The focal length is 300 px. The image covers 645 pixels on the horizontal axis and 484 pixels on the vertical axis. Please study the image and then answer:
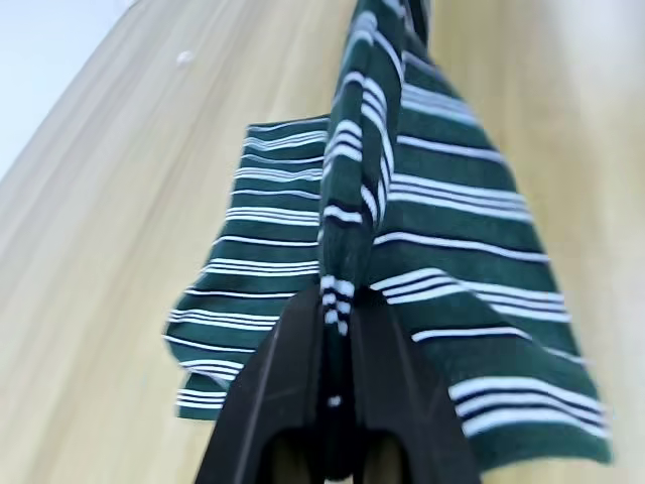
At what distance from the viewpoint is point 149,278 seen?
26.1 cm

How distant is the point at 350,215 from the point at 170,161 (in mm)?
320

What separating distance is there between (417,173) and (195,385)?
16.9cm

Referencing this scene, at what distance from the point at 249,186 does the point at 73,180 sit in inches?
13.49

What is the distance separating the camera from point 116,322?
0.834ft

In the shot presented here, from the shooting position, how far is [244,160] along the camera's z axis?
0.890ft

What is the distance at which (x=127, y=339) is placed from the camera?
23.9 cm

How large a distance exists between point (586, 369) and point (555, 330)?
0.02m

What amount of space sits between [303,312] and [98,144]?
52.5 centimetres

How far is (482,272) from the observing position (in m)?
0.13

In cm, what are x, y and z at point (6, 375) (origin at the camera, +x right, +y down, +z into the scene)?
(-31.1, 11.0, 28.7)

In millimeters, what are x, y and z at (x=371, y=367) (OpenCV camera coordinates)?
(9, 22, 62)

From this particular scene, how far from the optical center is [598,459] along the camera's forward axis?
11.0cm

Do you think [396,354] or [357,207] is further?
[357,207]

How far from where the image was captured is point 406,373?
6.1 centimetres

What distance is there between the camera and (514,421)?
0.11m

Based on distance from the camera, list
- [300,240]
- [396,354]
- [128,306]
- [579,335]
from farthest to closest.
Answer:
1. [128,306]
2. [300,240]
3. [579,335]
4. [396,354]

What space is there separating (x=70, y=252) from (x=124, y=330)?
170 millimetres

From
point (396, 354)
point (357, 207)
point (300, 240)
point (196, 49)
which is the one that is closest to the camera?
point (396, 354)

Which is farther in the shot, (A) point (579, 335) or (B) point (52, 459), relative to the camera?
(B) point (52, 459)

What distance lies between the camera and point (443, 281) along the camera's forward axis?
0.13m

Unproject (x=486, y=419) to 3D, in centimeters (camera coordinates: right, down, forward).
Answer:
(5.7, 5.8, 11.2)

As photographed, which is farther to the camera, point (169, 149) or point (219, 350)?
point (169, 149)
